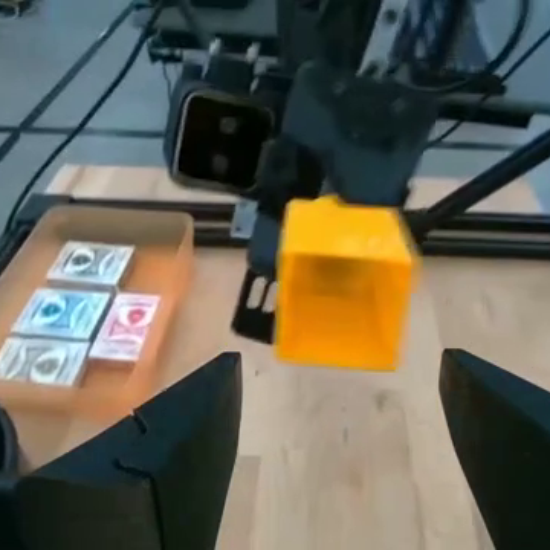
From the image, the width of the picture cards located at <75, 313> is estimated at 3.5 inches.
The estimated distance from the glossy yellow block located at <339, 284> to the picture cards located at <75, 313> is 19.8 inches.
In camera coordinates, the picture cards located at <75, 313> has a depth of 21.6 inches.
